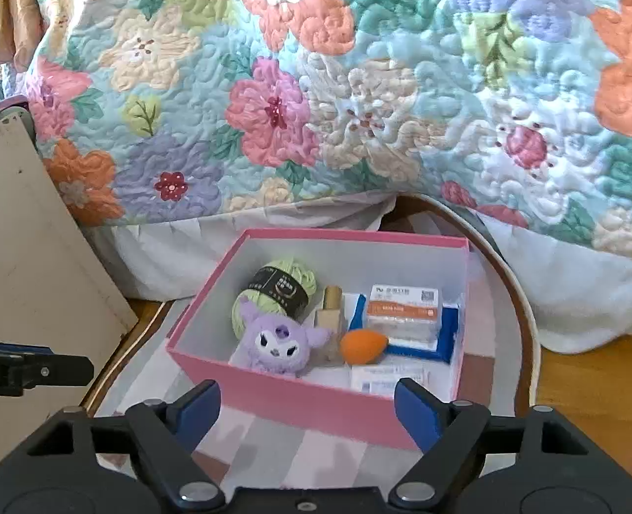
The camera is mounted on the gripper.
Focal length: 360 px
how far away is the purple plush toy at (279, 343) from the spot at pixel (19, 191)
373 mm
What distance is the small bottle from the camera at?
430 mm
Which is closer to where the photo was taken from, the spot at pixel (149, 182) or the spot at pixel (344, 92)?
The spot at pixel (344, 92)
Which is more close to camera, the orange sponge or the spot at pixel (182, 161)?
The orange sponge
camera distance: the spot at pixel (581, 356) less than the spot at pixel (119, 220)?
Yes
